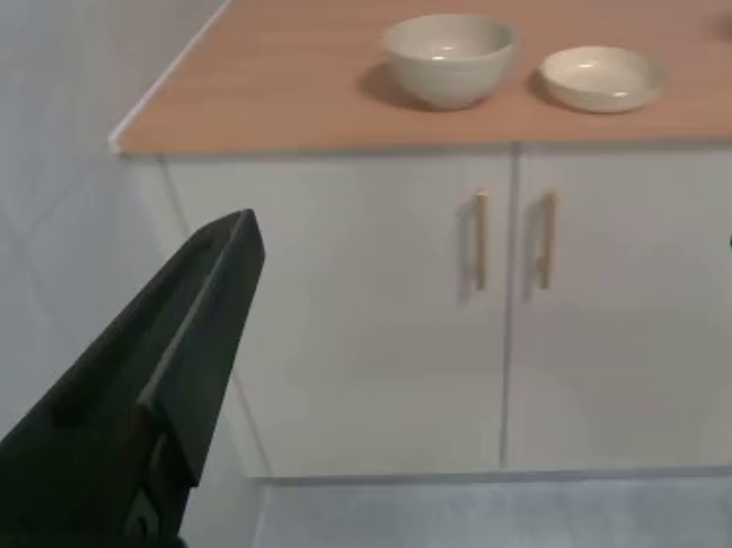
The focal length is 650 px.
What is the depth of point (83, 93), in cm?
61.7
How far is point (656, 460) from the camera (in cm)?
105.3
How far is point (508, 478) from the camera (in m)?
1.159
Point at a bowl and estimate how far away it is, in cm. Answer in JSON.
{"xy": [452, 71], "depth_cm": 61.1}
